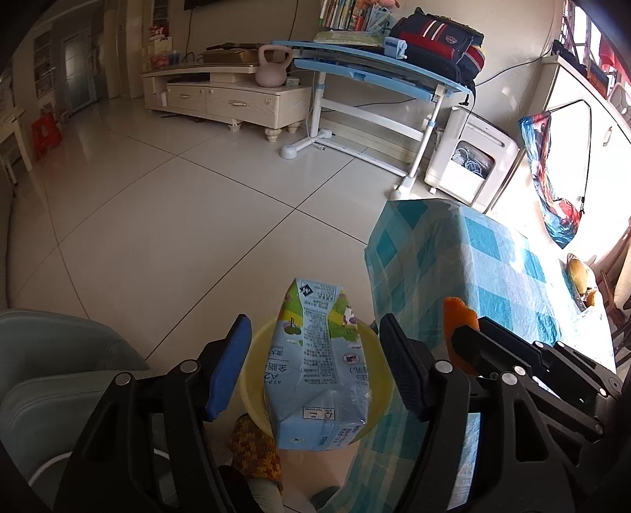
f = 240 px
Q: What's the distance from my viewpoint to point x=384, y=56?
A: 58.1 cm
Q: What depth would a depth sensor at the camera report for point x=129, y=145?
A: 117.2 cm
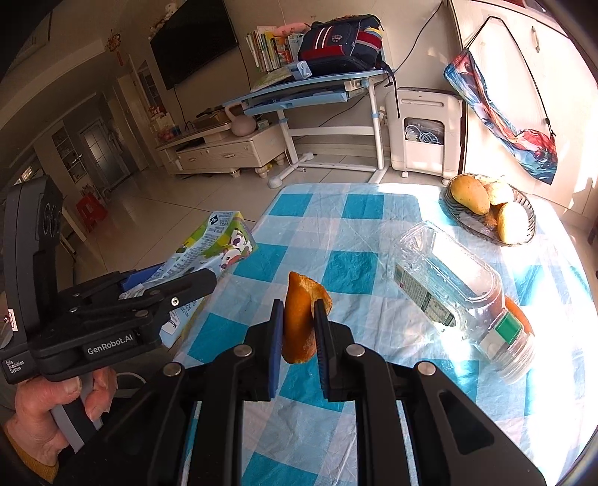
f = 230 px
Q: What's the distance from my viewpoint to point x=287, y=244?
A: 29.3 cm
Q: What depth would a depth sensor at the camera report for point x=298, y=112?
A: 135.6 cm
